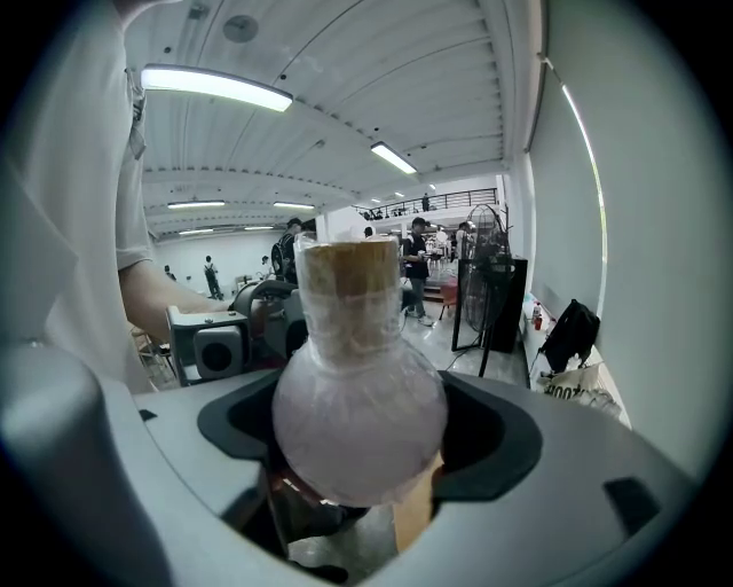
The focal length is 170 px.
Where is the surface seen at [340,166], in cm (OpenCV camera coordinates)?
(-50.3, -252.8, 315.5)

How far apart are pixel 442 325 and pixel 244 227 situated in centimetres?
679.5

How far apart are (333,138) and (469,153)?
2522mm

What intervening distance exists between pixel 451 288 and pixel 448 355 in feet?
4.176

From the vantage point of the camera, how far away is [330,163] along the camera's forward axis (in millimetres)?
2953

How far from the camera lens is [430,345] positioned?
2.198 metres

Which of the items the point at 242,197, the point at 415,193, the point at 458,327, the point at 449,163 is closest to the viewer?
the point at 458,327

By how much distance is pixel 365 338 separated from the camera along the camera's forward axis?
3.03 inches

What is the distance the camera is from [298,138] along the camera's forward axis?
1.977 m

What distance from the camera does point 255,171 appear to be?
2.675 metres

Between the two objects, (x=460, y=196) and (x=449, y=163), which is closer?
(x=449, y=163)

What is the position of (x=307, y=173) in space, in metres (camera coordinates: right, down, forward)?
(-1.251, -2.501, 3.276)

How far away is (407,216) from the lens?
16.125 feet

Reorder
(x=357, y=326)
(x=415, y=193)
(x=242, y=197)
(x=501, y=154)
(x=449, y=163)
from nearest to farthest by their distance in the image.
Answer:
(x=357, y=326) → (x=501, y=154) → (x=449, y=163) → (x=242, y=197) → (x=415, y=193)

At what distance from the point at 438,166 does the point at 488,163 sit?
3.664 feet

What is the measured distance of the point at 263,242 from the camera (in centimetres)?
582.5

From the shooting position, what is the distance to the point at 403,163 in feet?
8.308

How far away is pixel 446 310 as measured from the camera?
3220 millimetres

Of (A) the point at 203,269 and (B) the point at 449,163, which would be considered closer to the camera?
(B) the point at 449,163

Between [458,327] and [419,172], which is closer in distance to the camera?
[458,327]

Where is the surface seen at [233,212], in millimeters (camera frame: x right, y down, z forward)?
(-4114, -2367, 4389)

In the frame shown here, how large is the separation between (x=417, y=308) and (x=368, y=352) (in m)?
3.268

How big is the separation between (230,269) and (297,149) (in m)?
5.082
